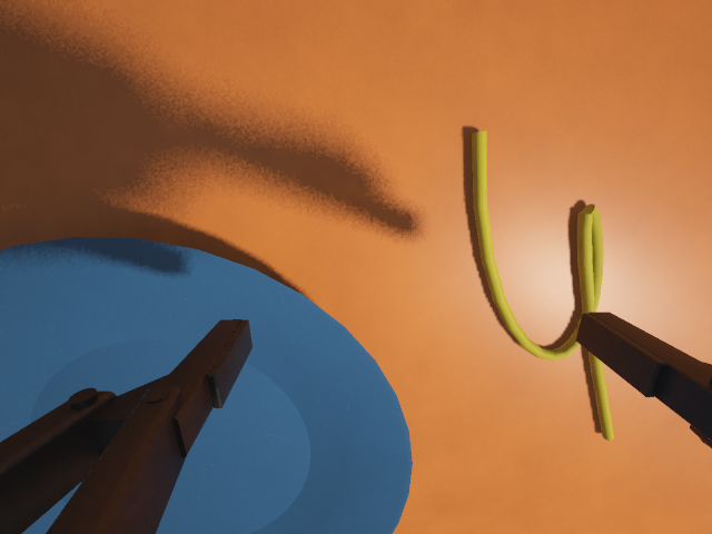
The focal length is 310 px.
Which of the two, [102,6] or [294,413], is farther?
[294,413]

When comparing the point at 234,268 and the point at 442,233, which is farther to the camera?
the point at 442,233

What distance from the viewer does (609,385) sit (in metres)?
0.18

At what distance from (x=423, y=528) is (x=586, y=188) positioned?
0.24m

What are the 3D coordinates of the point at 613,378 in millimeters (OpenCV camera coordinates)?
(151, 66, 182)

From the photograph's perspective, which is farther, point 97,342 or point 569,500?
point 569,500

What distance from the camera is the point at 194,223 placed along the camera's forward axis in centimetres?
14.1

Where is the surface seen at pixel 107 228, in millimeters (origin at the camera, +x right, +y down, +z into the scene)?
(-112, -17, 140)

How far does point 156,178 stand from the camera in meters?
0.13

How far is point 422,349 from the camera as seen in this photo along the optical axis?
169mm

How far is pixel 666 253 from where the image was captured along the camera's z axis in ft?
0.52

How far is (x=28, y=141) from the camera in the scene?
0.13 meters

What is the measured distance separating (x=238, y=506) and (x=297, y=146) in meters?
0.21

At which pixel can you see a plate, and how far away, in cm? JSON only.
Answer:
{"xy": [279, 417], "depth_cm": 17.3}

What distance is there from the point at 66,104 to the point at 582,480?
34.7 centimetres

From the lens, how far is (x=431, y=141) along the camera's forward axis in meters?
0.14

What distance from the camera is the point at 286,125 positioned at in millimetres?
130

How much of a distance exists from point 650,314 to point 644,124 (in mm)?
100
